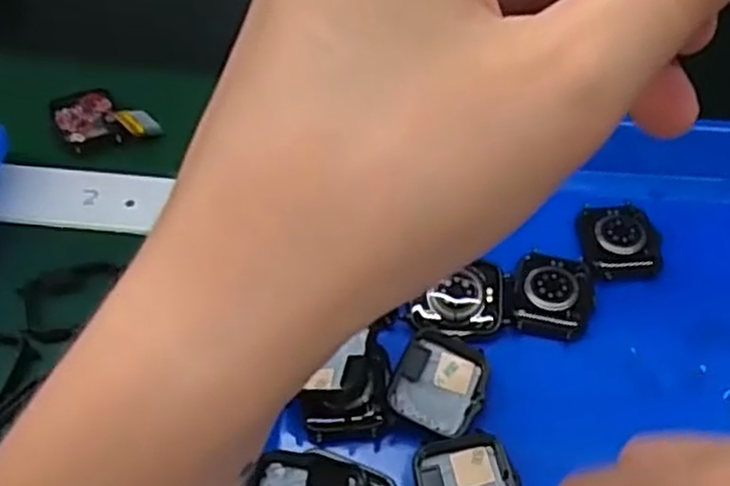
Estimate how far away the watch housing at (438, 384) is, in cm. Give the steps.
Edges: (461, 339), (417, 426)
Real size: about 4.0 cm
Size in the image = sqrt((461 - 417)^2 + (426 - 339)^2) = 97 px
Focal length: about 770 px
Distance = focal length * real size / size in the image = 770 * 4.0 / 97 = 31.8 cm
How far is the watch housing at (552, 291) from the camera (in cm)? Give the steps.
Edges: (552, 256), (552, 339)
Real size: about 3.8 cm
Size in the image = 339 - 256 = 83 px
Distance = focal length * real size / size in the image = 770 * 3.8 / 83 = 35.3 cm
